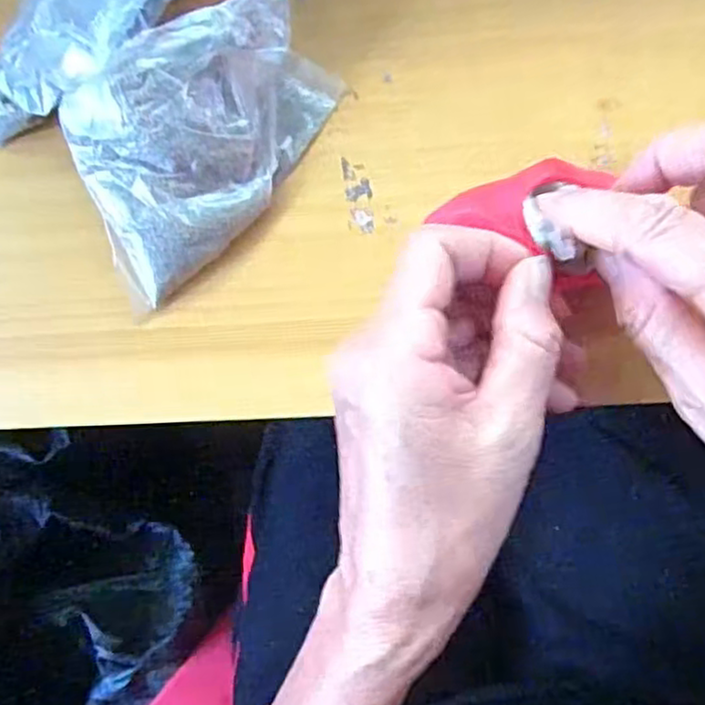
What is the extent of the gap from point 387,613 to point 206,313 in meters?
0.138

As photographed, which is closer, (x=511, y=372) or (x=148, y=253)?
(x=511, y=372)

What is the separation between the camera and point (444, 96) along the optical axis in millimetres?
269

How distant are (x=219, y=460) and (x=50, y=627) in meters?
0.182

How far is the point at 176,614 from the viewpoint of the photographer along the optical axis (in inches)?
20.90

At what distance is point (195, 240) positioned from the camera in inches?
10.36

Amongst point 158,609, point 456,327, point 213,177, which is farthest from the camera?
point 158,609

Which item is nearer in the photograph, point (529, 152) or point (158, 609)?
point (529, 152)

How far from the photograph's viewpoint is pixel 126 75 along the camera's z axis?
9.58 inches

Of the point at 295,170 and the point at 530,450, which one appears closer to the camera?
the point at 530,450

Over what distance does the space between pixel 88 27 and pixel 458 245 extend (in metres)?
0.153

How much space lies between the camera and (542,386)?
20.5 centimetres

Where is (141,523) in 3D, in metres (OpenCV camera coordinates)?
(-0.174, 0.142, 0.560)

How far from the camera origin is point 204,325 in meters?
0.276

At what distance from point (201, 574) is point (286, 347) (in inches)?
13.41

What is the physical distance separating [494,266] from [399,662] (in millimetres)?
126

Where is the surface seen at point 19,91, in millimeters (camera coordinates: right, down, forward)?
(-133, -104, 272)

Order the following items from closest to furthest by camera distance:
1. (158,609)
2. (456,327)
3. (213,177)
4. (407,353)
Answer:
(407,353)
(456,327)
(213,177)
(158,609)

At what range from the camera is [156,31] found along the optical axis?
0.795 feet

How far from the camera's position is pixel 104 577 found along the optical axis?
1.783ft

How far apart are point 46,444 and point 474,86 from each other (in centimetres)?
44.5

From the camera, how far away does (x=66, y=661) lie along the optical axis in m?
0.531

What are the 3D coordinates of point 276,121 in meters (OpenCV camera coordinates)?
(-0.029, -0.089, 0.265)
